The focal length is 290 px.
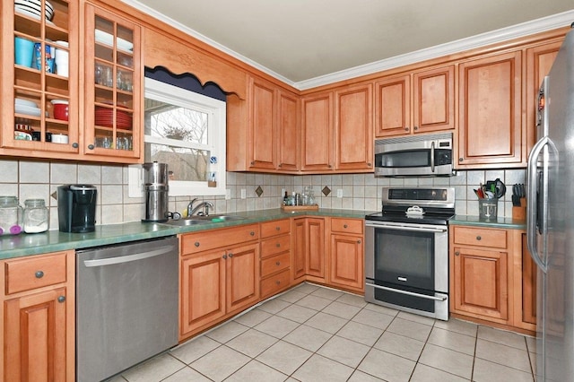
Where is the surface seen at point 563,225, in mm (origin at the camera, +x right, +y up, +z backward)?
(1049, -131, -1112)

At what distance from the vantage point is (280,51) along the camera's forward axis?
2.86 metres

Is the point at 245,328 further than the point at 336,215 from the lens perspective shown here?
No

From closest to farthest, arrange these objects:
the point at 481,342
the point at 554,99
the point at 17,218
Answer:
the point at 554,99, the point at 17,218, the point at 481,342

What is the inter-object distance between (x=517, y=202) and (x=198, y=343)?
2.92 metres

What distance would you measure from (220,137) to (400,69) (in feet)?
6.56

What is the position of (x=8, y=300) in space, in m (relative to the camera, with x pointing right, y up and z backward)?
(-1.28, -0.51, -1.35)

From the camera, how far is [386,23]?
2.36 m

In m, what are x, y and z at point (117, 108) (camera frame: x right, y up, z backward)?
(-1.15, 0.56, -1.99)

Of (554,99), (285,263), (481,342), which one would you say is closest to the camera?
(554,99)

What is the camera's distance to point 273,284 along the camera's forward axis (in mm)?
3000

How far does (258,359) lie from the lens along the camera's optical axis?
78.4 inches

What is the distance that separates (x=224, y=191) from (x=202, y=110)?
34.2 inches

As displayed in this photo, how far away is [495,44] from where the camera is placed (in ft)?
8.32

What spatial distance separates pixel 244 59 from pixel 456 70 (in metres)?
2.04

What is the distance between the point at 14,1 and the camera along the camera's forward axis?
5.20 ft

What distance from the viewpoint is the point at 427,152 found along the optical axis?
2859mm

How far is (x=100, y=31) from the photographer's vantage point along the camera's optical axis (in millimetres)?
1922

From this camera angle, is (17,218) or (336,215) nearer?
(17,218)

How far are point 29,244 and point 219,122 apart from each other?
2.04 meters

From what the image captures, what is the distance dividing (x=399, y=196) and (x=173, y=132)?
2.46 meters

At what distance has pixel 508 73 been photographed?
2.52 meters
